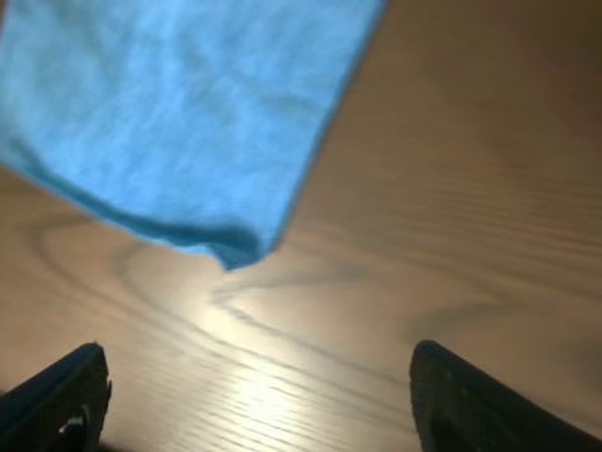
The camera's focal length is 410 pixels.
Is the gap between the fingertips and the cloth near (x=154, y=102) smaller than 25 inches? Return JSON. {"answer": true}
